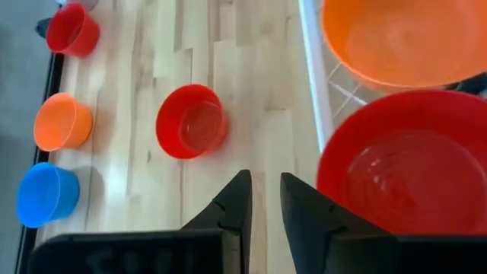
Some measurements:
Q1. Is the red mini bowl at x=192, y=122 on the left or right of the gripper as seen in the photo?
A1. left

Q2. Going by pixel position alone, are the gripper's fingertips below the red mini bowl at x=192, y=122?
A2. yes

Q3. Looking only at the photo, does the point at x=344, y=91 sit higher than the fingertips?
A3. yes

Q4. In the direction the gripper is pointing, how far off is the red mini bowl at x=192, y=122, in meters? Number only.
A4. 0.311

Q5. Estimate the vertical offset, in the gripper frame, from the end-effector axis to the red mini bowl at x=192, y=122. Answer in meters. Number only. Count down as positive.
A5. 0.061

